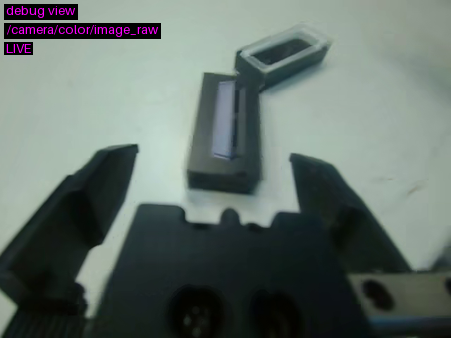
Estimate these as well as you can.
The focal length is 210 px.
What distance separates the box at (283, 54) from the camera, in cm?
22.2 cm.
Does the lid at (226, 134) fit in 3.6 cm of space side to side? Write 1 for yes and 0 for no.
0
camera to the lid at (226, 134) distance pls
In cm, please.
15.7 cm.
